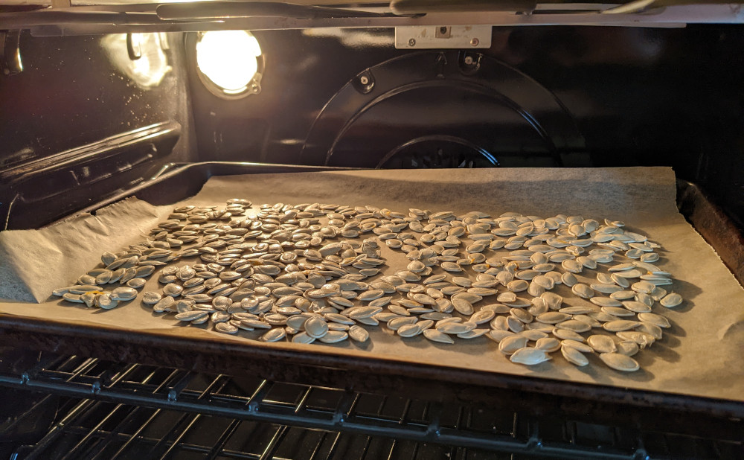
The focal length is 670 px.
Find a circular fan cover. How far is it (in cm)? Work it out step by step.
Location: (442, 116)
Opposite edges: (315, 120), (569, 114)
Size in the image = sqrt((569 - 315)**2 + (120 - 114)**2) = 254 px
Physical size ~ 22.1 cm
Depth = focal length * physical size / size in the image = 670 * 22.1 / 254 = 58.3 cm
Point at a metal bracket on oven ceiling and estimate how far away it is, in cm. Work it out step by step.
Location: (443, 36)
Opposite edges: (395, 37), (490, 36)
Size in the image = sqrt((490 - 395)**2 + (37 - 36)**2) = 95 px
Physical size ~ 7.8 cm
Depth = focal length * physical size / size in the image = 670 * 7.8 / 95 = 55.0 cm
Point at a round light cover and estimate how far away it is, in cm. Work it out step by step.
Location: (228, 59)
Opposite edges: (207, 32), (248, 85)
Size in the image = sqrt((248 - 207)**2 + (85 - 32)**2) = 67 px
Physical size ~ 6.2 cm
Depth = focal length * physical size / size in the image = 670 * 6.2 / 67 = 62.0 cm
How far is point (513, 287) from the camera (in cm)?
44.5
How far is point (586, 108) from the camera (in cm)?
55.0
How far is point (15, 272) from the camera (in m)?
0.438
